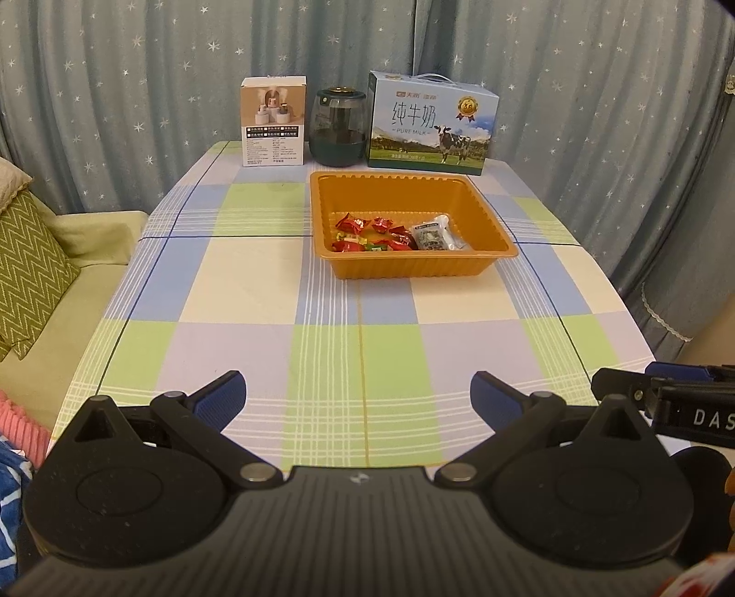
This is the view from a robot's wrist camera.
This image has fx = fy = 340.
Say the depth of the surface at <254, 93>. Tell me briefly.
About 22.8 inches.
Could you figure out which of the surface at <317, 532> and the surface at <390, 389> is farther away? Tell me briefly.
The surface at <390, 389>, it's more distant.
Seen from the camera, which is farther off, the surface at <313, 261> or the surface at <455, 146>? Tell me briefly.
The surface at <455, 146> is deeper.
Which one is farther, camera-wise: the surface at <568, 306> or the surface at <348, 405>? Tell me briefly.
The surface at <568, 306> is the farther one.
